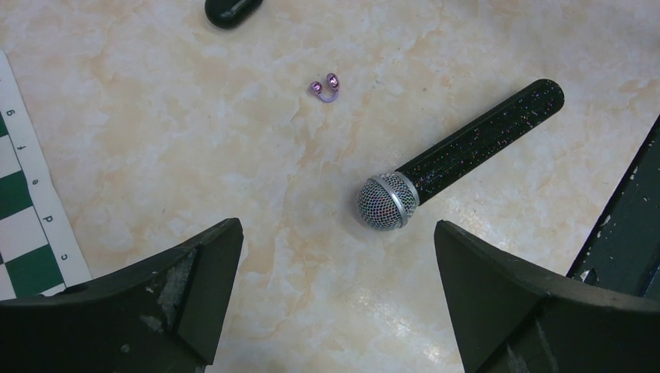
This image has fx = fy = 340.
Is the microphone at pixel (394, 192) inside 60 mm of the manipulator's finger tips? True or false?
False.
